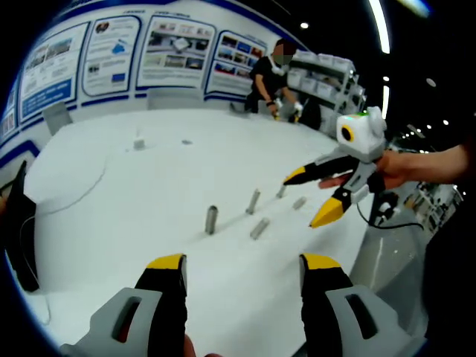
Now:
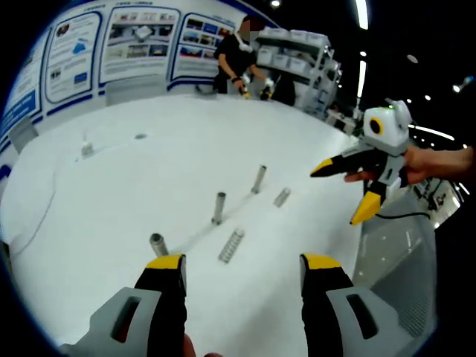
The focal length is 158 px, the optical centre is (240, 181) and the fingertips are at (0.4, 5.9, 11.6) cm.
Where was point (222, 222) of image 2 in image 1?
[254, 212]
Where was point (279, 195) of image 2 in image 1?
[297, 201]
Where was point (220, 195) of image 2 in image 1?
[256, 192]
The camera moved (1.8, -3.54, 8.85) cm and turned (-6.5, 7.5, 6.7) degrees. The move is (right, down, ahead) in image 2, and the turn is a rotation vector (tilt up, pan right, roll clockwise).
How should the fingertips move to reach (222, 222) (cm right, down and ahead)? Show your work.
Match in image 1: (254, 212)
Lens distortion: small
With the camera's turn undone = (254, 212) rotated by (6.5, -7.5, -6.7) degrees = (236, 193)
Parallax in y = 193 − 222 = -29 px
Pixels from centre = 193 − 181 = 12 px
Depth = (focal length × move down − pixels from centre × move ahead) / parallax = (158 × (-3.54) − 12 × 8.85) / (-29) = (-559.32 − 106.2) / (-29) = -665.52 / (-29) = 22.9 cm
Right of the camera = (x − centre x) × depth / focal length = (222 − 240) × 22.9 / 158 = -2.6 cm
Down from the camera = (y − centre y) × depth / focal length = (222 − 181) × 22.9 / 158 = 5.9 cm
From the fingertips = (right, down, depth) − fingertips = (-2.6, 5.9, 22.9) − (0.4, 5.9, 11.6) = (-3.0, 0.0, 11.3) cm
Between the fingers? no
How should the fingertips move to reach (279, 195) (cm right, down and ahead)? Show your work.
Match in image 1: (297, 201)
Lens distortion: small
With the camera's turn undone = (297, 201) rotated by (6.5, -7.5, -6.7) degrees = (275, 177)
Parallax in y = 177 − 195 = -18 px
Pixels from centre = 177 − 181 = -4 px
Depth = (focal length × move down − pixels from centre × move ahead) / parallax = (158 × (-3.54) − (-4) × 8.85) / (-18) = (-559.32 − (-35.4)) / (-18) = -523.92 / (-18) = 29.1 cm
Right of the camera = (x − centre x) × depth / focal length = (279 − 240) × 29.1 / 158 = 7.2 cm
Down from the camera = (y − centre y) × depth / focal length = (195 − 181) × 29.1 / 158 = 2.6 cm
From the fingertips = (right, down, depth) − fingertips = (7.2, 2.6, 29.1) − (0.4, 5.9, 11.6) = (6.8, -3.3, 17.5) cm
Between the fingers? no
